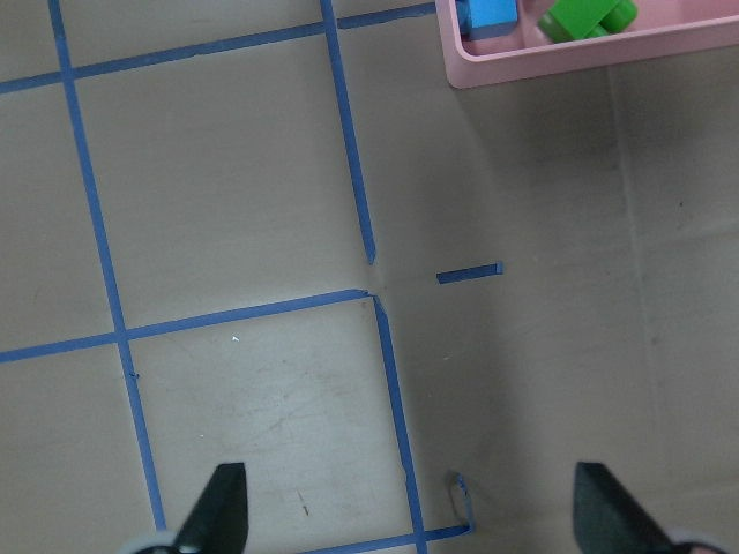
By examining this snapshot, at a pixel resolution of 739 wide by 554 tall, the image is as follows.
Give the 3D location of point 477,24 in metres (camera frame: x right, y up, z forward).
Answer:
(0.086, 0.211, 0.448)

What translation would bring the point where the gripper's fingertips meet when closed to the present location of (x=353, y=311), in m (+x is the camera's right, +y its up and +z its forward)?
(-0.031, 0.026, 0.330)

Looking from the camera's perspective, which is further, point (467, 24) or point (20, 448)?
point (20, 448)

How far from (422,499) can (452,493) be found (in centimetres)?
2.9

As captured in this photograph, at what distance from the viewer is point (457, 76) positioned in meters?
0.440

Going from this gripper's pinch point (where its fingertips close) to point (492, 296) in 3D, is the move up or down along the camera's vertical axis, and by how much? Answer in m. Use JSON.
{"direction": "up", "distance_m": 0.040}

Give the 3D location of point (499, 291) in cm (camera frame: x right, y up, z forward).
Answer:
(11.5, -1.4, 49.1)

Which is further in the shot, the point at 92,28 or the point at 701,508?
the point at 701,508

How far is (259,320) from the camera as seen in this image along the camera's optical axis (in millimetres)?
491

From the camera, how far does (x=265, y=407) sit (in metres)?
0.497

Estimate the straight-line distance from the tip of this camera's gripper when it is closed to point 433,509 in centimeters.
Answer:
38.5

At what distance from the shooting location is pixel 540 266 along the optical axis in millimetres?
490

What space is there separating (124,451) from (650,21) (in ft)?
2.032

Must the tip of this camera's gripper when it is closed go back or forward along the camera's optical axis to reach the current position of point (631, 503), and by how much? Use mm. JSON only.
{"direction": "back", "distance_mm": 40}

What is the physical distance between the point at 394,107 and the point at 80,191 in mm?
293

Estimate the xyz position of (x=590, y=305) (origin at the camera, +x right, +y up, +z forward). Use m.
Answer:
(0.200, -0.027, 0.494)

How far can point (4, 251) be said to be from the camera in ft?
1.593

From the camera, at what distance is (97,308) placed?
0.490 metres

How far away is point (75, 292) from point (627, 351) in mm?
513

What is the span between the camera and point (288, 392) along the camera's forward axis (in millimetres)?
496

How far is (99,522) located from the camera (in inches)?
19.82

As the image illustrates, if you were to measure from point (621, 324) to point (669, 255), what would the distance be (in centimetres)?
7.7

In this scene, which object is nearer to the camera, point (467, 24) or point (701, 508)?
point (467, 24)

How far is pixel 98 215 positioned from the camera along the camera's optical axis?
0.484 meters

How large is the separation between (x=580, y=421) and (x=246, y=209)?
367 millimetres
